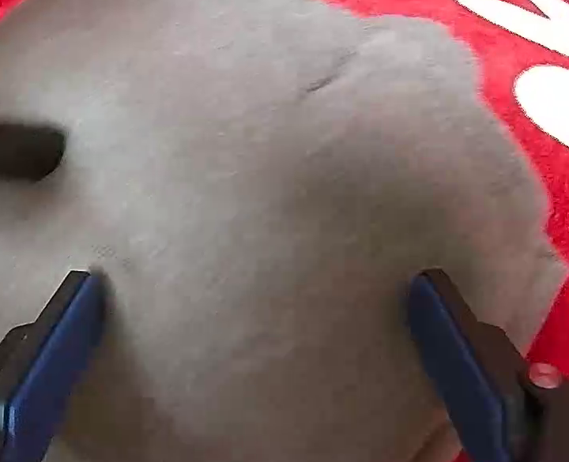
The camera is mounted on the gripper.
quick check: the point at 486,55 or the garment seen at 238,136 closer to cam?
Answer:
garment seen at 238,136
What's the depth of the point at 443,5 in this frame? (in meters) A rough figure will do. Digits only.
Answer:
0.22
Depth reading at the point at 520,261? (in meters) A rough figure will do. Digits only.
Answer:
0.13
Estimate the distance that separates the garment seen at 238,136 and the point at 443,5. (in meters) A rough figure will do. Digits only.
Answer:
0.16
